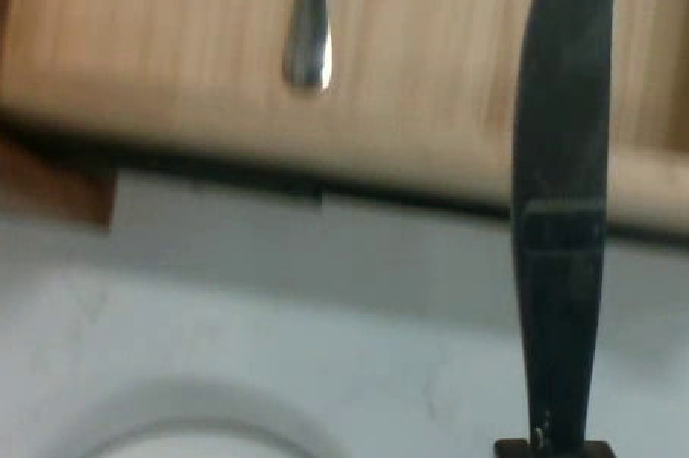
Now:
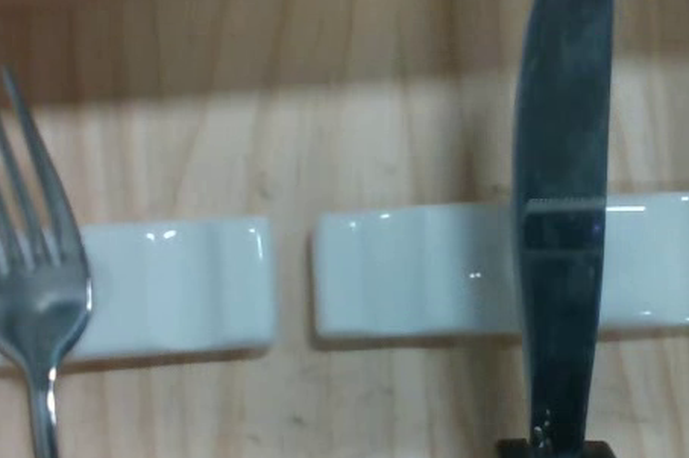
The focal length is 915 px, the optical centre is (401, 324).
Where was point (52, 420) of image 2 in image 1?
out of view
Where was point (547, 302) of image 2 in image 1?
moved
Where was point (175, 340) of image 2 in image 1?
out of view
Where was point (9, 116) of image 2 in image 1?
out of view
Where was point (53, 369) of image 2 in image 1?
out of view
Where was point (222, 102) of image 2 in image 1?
out of view
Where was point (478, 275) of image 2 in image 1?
out of view
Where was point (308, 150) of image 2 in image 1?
out of view
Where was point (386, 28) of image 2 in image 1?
out of view
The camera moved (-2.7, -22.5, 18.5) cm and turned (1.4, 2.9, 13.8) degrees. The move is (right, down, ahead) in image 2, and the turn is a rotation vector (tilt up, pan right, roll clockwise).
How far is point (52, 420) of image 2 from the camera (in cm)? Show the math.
Match in image 1: out of view, so can't triangulate
Depth by eye ≈ 22.3 cm
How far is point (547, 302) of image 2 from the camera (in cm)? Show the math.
Match in image 1: it moved, so can't triangulate
Depth by eye ≈ 17.2 cm
